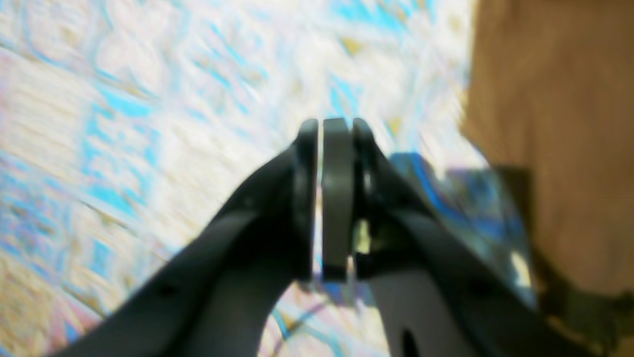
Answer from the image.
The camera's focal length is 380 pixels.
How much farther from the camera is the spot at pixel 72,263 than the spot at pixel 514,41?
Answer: Around 6.2 in
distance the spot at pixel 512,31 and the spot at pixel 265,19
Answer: Around 6.1 in
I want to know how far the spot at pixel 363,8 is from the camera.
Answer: Around 9.0 in
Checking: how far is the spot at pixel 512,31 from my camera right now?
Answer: Around 7.7 in
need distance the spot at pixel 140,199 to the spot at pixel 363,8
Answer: Around 8.9 in
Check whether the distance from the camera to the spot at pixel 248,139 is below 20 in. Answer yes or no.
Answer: Yes
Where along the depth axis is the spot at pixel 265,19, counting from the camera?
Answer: Around 10.2 in
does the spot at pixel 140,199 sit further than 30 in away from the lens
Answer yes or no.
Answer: No
